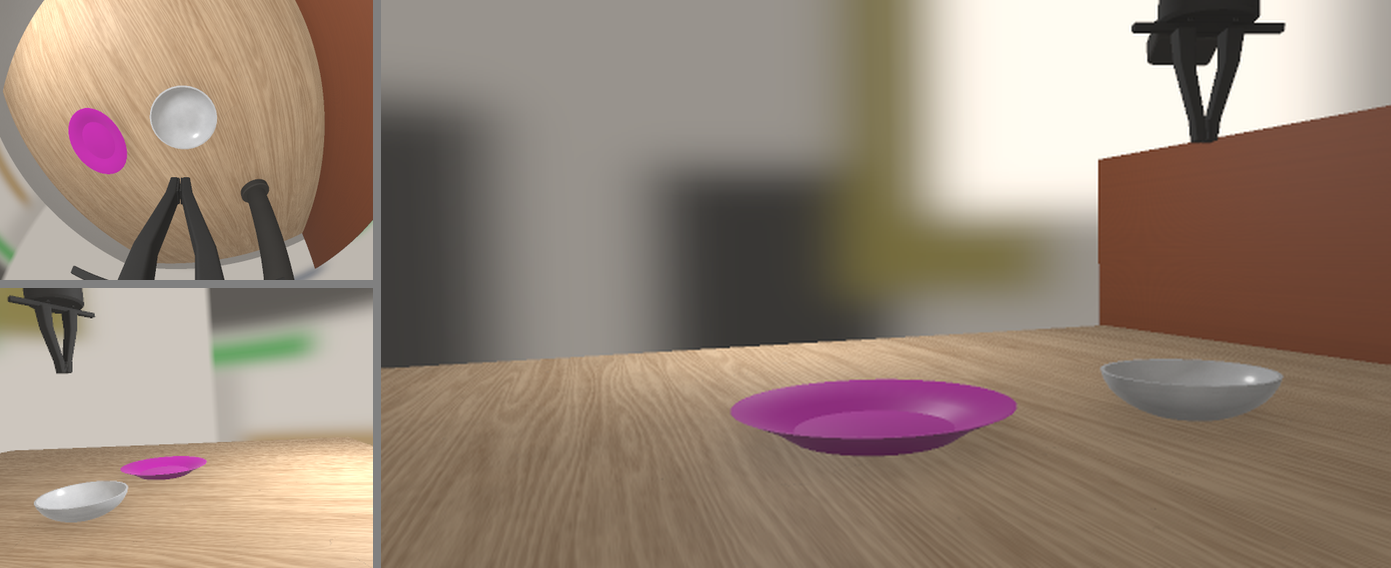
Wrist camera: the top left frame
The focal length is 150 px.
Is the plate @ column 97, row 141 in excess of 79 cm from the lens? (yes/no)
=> No
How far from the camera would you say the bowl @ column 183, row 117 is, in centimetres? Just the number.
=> 31.0
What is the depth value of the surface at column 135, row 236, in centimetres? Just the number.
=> 62.6
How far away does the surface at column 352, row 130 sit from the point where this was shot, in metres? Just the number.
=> 0.174
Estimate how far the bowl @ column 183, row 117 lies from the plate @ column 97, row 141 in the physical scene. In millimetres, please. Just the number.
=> 249
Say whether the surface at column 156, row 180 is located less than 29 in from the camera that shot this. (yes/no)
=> Yes
